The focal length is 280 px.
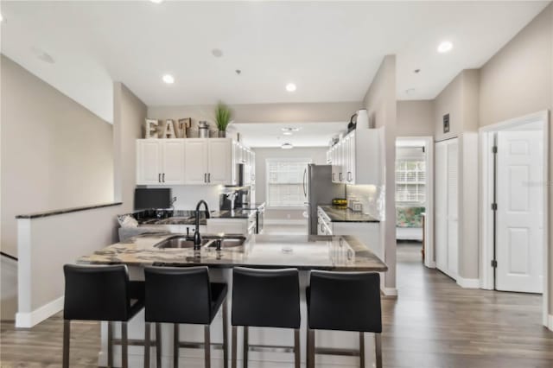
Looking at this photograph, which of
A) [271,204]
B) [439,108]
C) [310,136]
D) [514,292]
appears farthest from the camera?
[271,204]

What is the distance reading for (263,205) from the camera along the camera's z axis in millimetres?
6570

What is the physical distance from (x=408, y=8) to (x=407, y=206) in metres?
4.75

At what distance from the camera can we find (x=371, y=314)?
66.4 inches

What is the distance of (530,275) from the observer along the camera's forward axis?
363 cm

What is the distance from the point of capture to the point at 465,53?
11.4 ft

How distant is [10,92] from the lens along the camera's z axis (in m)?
3.99

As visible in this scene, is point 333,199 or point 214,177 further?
point 333,199

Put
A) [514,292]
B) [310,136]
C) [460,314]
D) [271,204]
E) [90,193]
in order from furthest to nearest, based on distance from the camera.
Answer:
1. [271,204]
2. [310,136]
3. [90,193]
4. [514,292]
5. [460,314]

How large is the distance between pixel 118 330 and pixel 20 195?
3364 mm

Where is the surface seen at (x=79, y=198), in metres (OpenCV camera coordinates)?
(-3.65, 0.26, 5.27)

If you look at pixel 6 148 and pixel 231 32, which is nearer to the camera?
pixel 231 32

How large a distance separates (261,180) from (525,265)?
6.54m

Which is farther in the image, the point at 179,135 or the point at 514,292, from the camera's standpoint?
the point at 179,135

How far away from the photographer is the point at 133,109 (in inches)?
187

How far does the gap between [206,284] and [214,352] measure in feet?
2.47

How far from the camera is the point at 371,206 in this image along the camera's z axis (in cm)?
429

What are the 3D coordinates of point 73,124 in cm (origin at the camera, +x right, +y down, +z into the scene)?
(-364, -106, 509)

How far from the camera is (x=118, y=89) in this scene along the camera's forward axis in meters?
4.43

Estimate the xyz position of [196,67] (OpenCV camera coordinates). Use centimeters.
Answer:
(-114, -165, 404)

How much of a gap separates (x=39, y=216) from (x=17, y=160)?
186 cm

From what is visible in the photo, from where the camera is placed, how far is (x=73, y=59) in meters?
3.84

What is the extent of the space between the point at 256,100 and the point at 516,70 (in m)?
3.51
